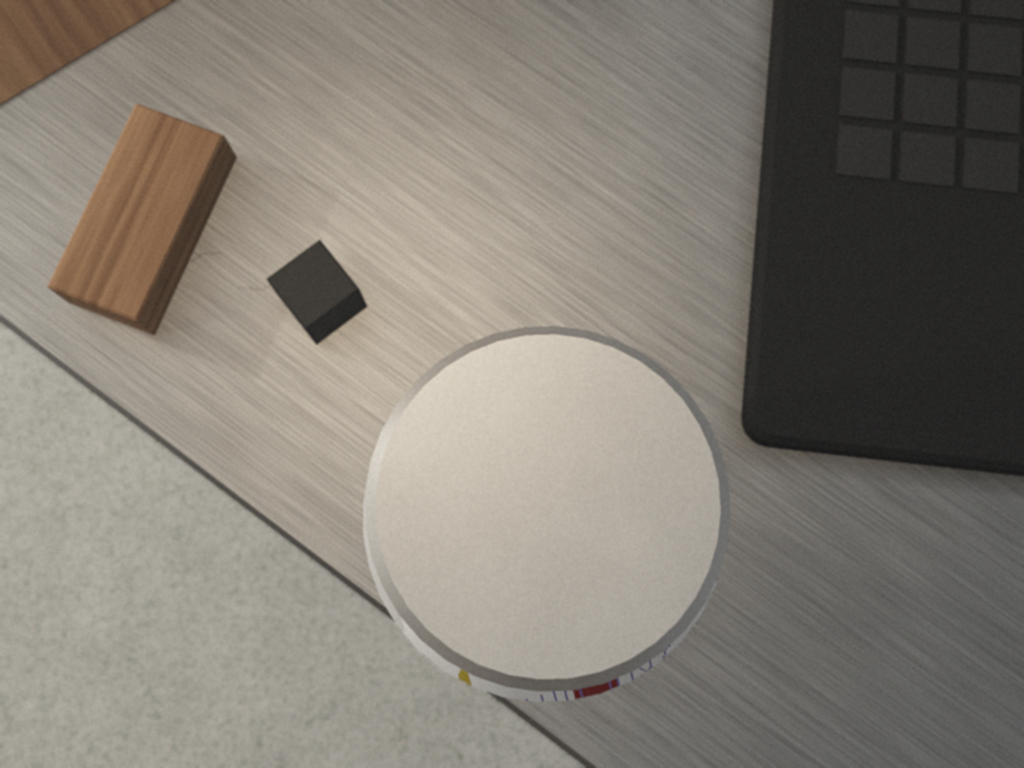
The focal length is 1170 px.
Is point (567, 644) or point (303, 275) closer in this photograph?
point (567, 644)

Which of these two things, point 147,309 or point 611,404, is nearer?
point 611,404

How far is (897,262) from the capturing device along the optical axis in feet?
1.133

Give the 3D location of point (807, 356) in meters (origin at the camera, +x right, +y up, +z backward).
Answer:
(0.086, 0.008, -0.339)

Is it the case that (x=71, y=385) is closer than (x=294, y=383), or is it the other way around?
(x=294, y=383)

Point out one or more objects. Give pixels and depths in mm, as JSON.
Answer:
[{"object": "block", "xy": [144, 219], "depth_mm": 342}]

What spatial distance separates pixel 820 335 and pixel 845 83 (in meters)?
0.080

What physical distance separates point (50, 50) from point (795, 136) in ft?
0.773

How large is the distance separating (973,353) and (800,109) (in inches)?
3.51

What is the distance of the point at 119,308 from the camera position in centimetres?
33.7

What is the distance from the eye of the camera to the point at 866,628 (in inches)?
13.20

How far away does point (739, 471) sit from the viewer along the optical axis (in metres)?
0.345

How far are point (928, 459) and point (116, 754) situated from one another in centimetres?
88.8

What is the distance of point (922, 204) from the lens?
34.9 cm

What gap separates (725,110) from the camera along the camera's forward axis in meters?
0.368

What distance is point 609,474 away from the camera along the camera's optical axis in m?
0.191

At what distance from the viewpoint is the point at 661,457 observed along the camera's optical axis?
19.2 cm

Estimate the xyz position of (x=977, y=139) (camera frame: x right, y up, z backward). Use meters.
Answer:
(0.140, 0.074, -0.352)
